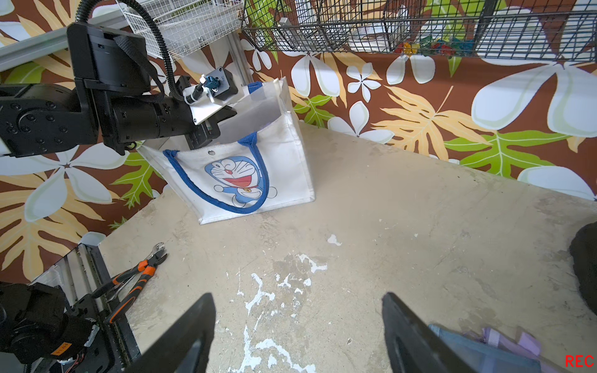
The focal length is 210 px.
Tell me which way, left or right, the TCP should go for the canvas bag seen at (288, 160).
The answer is left.
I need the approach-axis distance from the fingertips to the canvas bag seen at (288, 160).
Around 36.0cm forward.
